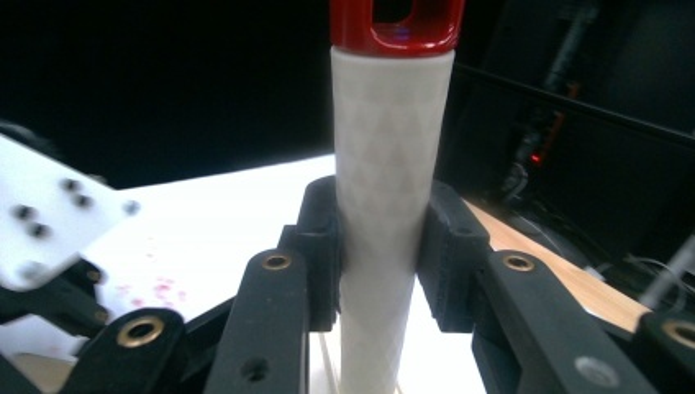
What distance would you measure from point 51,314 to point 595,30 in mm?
1962

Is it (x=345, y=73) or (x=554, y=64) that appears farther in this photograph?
(x=554, y=64)

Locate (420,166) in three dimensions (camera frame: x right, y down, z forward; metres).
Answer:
(0.016, -0.007, 0.079)

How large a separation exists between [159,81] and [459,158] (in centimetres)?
107.3

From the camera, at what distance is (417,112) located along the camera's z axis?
0.072 metres

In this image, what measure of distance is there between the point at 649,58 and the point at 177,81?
5.563 ft

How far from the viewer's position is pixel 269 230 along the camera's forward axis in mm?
360

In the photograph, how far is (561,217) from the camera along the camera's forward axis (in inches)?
66.41

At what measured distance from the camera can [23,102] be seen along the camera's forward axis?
65.6 centimetres

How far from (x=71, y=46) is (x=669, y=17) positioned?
1.879 m

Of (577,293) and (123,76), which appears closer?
(577,293)

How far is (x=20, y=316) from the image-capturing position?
17.7cm

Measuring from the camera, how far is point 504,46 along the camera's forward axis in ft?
4.015

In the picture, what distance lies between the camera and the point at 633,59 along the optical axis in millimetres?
1429

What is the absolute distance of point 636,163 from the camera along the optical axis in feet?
4.496

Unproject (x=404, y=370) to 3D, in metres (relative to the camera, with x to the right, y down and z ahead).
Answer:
(0.040, 0.122, 0.249)

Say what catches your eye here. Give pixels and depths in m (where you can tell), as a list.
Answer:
- white ribbed handle (386, 164): 0.076 m
- red cap (394, 25)

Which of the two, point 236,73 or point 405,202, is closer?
point 405,202
